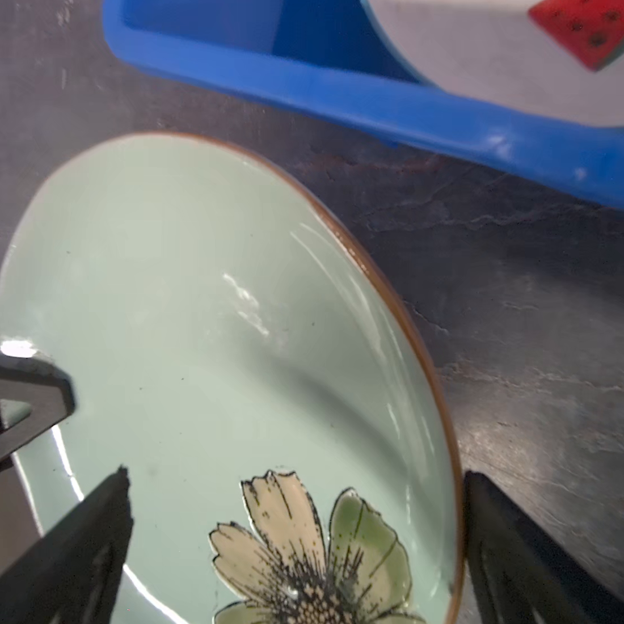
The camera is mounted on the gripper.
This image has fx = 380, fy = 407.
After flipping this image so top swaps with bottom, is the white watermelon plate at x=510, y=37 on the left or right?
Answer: Right
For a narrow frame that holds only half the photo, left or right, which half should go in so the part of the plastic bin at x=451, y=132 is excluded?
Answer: Left
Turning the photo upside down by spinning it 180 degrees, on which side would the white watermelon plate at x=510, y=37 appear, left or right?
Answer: Left
